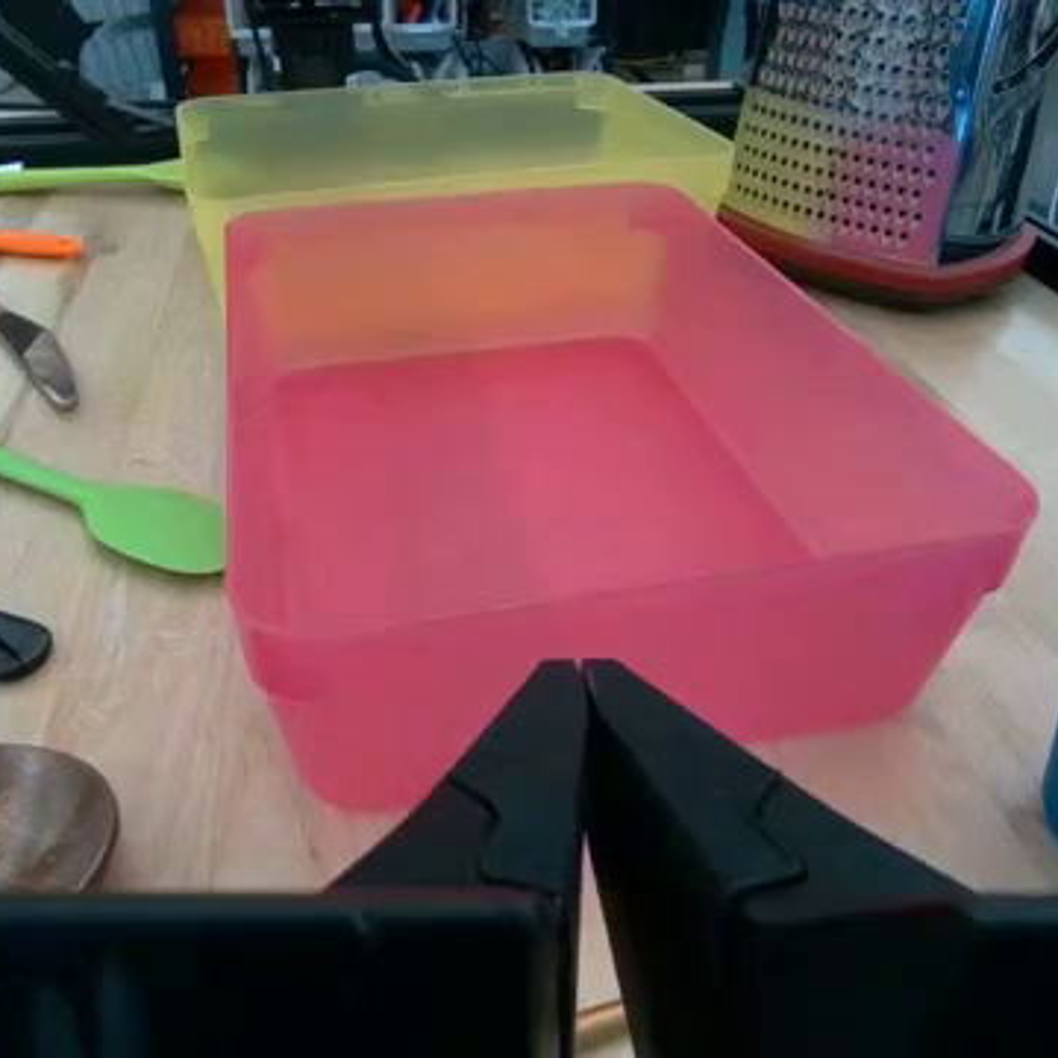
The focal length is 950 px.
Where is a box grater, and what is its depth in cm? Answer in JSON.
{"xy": [894, 86], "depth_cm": 42.8}
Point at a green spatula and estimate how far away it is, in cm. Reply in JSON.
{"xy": [157, 524], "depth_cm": 32.7}
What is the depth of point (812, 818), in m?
0.067
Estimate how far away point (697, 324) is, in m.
0.385
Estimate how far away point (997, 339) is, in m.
0.440
